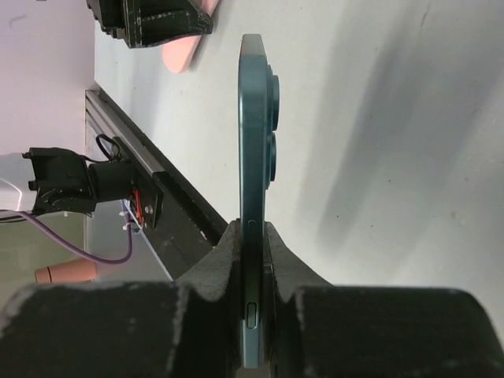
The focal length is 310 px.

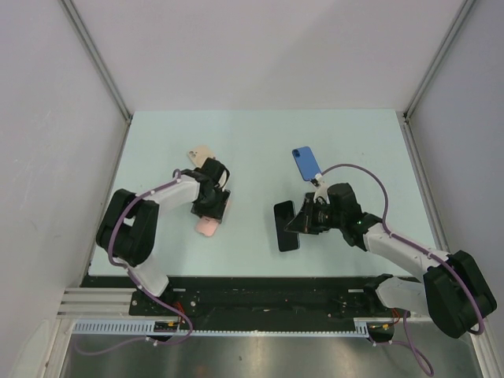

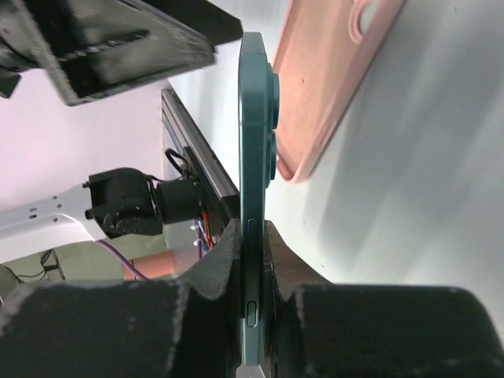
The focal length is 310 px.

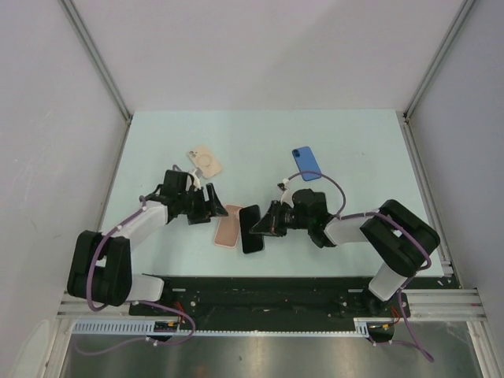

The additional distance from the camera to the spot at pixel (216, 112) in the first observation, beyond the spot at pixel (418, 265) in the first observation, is 0.136 meters.
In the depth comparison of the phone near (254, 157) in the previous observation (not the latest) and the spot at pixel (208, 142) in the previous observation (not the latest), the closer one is the phone near (254, 157) in the previous observation (not the latest).
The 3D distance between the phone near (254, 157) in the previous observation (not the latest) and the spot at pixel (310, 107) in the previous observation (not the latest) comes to 0.137 meters.
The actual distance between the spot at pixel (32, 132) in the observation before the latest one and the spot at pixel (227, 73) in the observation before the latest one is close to 0.478 meters.
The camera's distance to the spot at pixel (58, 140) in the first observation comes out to 0.696 meters.
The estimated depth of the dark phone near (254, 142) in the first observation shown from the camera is 0.085 meters.
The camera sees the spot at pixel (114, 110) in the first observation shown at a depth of 0.585 meters.
